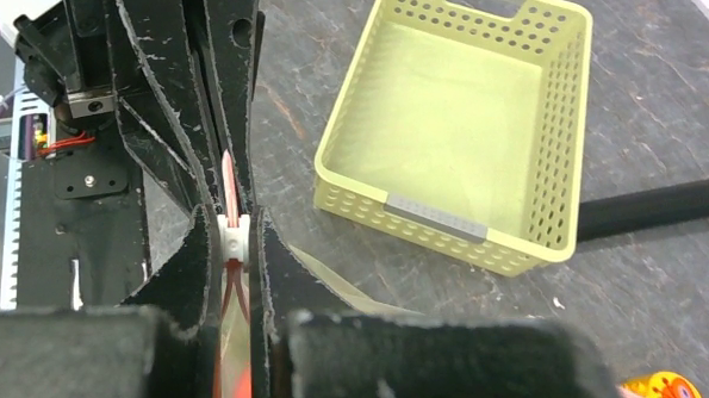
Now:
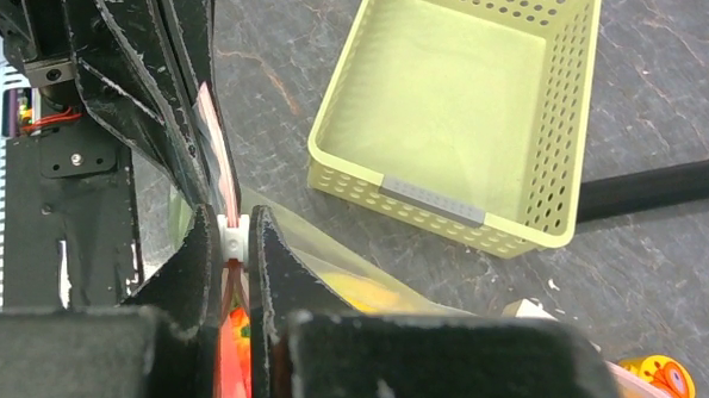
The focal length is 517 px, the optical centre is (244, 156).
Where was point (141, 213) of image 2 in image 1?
[151, 233]
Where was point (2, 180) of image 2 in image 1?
[18, 201]
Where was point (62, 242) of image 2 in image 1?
[75, 261]
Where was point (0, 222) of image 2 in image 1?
[15, 241]
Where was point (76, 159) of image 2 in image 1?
[90, 180]
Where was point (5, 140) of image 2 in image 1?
[21, 162]
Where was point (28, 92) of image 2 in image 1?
[43, 118]
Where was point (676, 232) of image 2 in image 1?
[677, 252]
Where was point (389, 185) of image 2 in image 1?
[393, 202]
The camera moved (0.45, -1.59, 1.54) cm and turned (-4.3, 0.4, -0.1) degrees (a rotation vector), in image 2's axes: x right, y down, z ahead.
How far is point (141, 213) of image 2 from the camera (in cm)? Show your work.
Match in image 1: (151, 233)
Lens distortion: small
Corrected for the turn = (151, 233) rotated by (4.3, -0.4, 0.1) degrees = (148, 194)
Shift in y = 194 - 213 = -19 px
Pixels from centre = 194 - 156 = 38 px
Depth = (focal length * move down - pixels from centre * move ahead) / shift = (517 * (-1.59) - 38 * 1.54) / (-19) = (-822.03 - 58.52) / (-19) = -880.55 / (-19) = 46.3 cm
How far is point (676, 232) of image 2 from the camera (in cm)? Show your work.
Match in image 1: (677, 252)
Lens distortion: small
Corrected for the turn = (677, 252) rotated by (4.3, -0.4, 0.1) degrees = (666, 213)
Shift in y = 213 - 232 = -19 px
Pixels from centre = 213 - 156 = 57 px
Depth = (focal length * move down - pixels from centre * move ahead) / shift = (517 * (-1.59) - 57 * 1.54) / (-19) = (-822.03 - 87.78) / (-19) = -909.81 / (-19) = 47.9 cm
